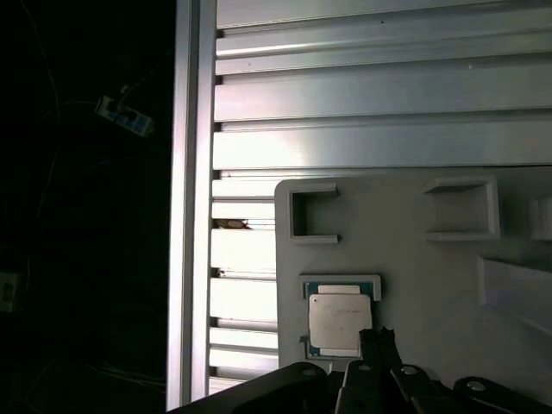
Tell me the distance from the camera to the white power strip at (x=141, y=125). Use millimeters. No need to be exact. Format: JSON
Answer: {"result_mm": 1158}
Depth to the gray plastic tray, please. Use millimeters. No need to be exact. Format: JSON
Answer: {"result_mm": 227}
